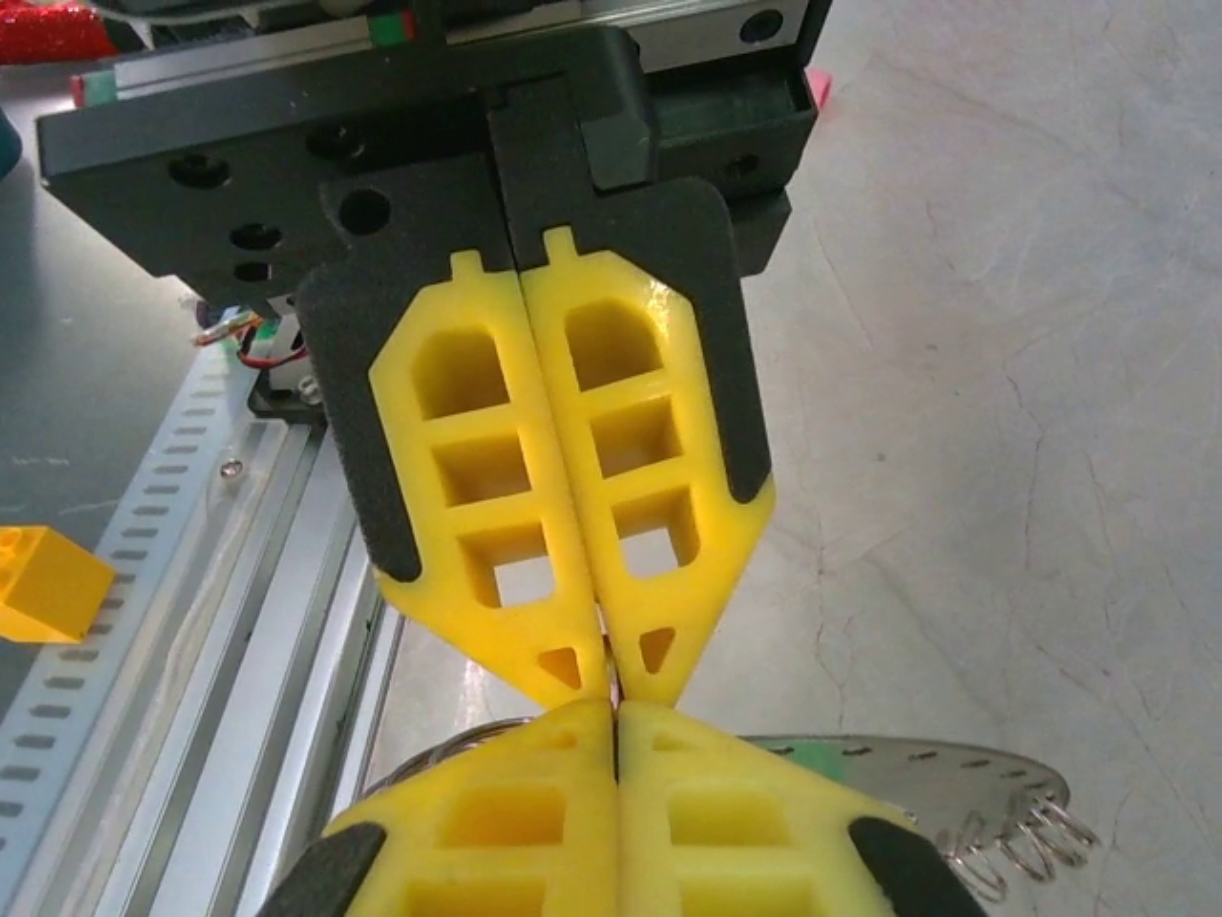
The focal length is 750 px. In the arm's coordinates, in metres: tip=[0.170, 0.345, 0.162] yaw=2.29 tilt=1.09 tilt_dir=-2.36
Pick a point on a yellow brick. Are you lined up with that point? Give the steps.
Yellow brick: pixel (52, 583)
Where the gripper would land if lowered straight down: (673, 888)
Error right in the image ≈ -0.226 m
Error up in the image ≈ 0.101 m
Image right, in the arm's axes = (cos(yaw), sin(yaw)) = (cos(2.29), sin(2.29)) = (-0.659, 0.752)
Image up, in the arm's axes = (-sin(yaw), cos(yaw)) = (-0.752, -0.659)
Move = error right × image right + error up × image up = -0.226 × (-0.659, 0.752) + 0.101 × (-0.752, -0.659) = (0.073, -0.237) m
New position = tip + move = (0.170, 0.345) + (0.073, -0.237) = (0.243, 0.108) m
Distance to move = √(0.073² + (-0.237)²) = 0.248 m
Lined up (within 0.02 m)? 0.248 ≥ 0.02, so no
